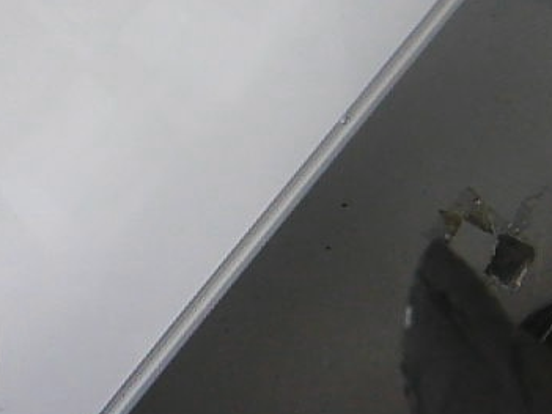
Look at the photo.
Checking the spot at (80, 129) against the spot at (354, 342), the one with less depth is the spot at (80, 129).
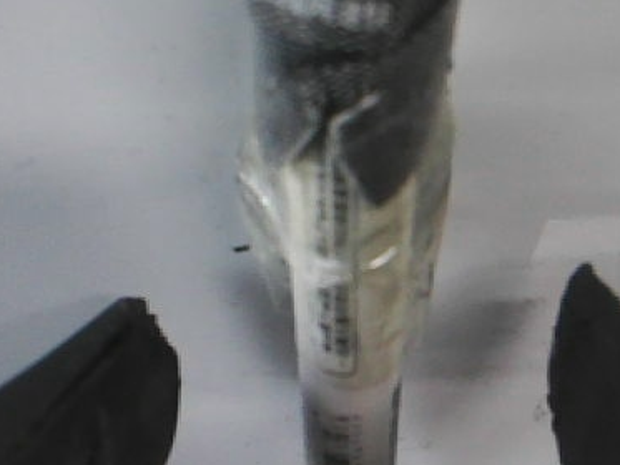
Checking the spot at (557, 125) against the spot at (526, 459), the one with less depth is the spot at (557, 125).
